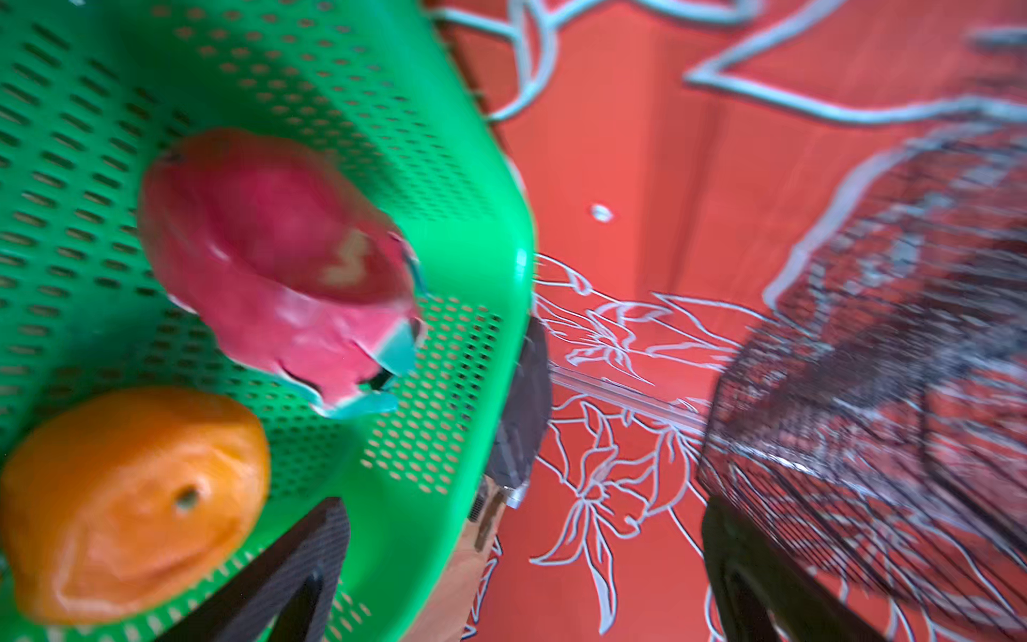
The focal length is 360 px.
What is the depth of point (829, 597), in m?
0.062
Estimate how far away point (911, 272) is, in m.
0.237
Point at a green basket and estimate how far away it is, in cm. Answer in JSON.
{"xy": [119, 74], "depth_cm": 12.5}
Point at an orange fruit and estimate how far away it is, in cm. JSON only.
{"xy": [133, 484], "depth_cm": 11.8}
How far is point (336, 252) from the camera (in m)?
0.129
